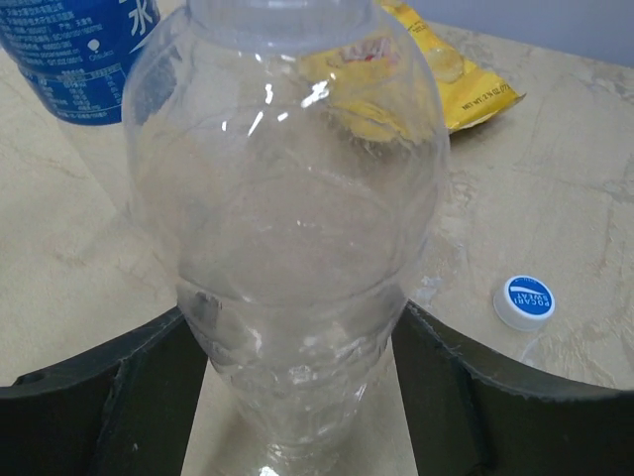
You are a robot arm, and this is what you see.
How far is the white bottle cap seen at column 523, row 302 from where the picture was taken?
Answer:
8.5 inches
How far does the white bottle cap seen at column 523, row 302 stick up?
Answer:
0.6 inches
